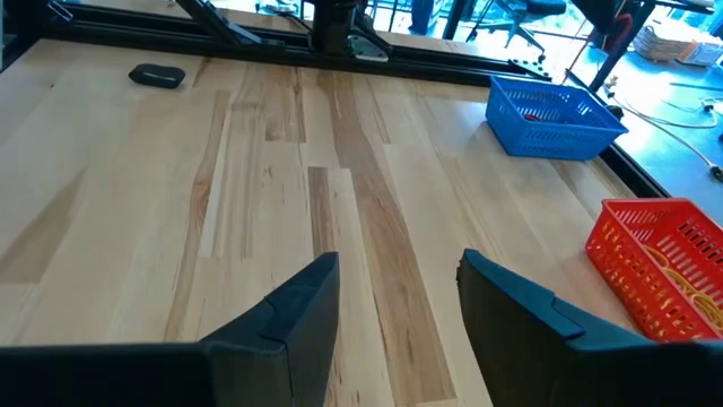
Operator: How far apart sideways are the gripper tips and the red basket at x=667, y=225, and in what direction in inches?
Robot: right 11.5 inches
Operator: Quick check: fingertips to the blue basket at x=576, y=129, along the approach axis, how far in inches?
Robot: 13.6 inches
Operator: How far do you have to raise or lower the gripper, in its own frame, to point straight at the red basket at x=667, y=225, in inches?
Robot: down 3.8 inches
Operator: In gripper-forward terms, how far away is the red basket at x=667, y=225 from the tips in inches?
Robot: 9.6 inches
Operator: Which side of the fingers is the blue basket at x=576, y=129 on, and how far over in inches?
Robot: right 9.3 inches
